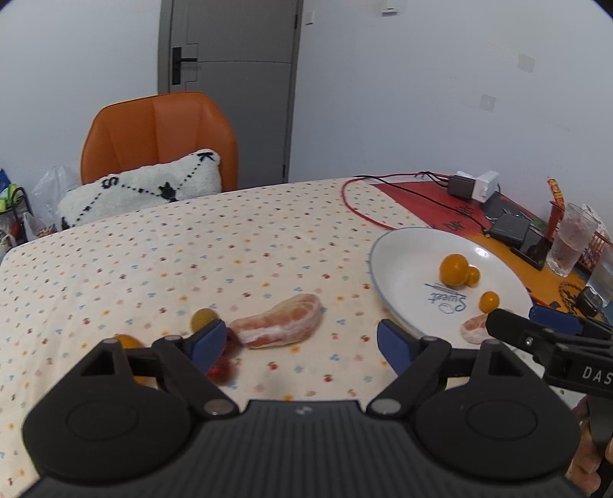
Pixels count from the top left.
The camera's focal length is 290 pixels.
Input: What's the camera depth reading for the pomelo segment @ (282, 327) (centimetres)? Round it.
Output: Around 23 cm
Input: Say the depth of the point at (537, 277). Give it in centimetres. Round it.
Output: Around 36 cm
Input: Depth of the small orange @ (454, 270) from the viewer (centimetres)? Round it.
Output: Around 30 cm
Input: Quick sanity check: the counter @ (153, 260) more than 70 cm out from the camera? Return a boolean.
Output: False
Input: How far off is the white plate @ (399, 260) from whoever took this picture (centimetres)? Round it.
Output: Around 33 cm
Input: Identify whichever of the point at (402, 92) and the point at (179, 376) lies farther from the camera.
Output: The point at (402, 92)
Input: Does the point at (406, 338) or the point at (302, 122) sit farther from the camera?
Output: The point at (302, 122)
